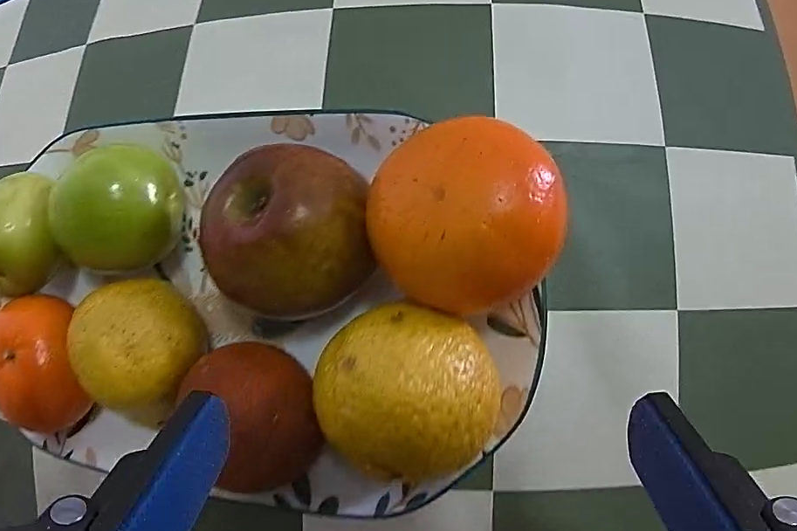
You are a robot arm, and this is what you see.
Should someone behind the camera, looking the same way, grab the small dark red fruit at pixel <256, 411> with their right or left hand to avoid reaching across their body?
left
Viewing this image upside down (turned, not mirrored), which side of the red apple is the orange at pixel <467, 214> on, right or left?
left
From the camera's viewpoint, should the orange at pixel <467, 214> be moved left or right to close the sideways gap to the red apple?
left
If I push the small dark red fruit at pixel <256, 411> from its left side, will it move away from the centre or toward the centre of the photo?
toward the centre
